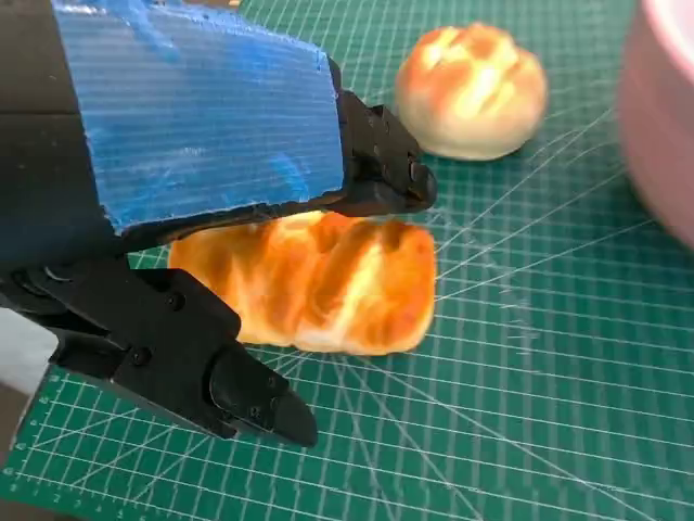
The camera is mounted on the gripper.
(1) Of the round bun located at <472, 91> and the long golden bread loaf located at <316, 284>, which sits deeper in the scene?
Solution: The round bun lies farther out.
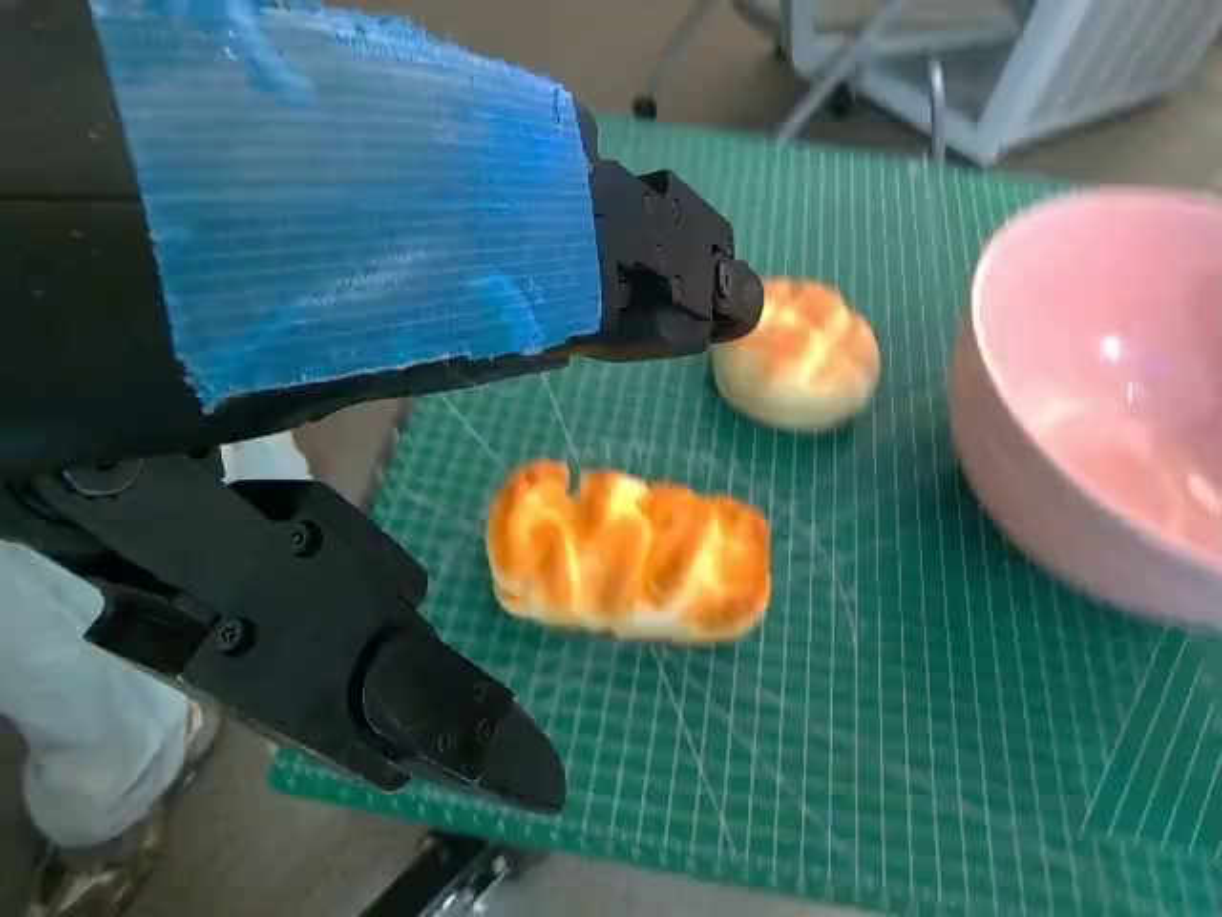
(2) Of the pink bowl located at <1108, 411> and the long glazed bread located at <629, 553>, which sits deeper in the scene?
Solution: The pink bowl lies farther out.
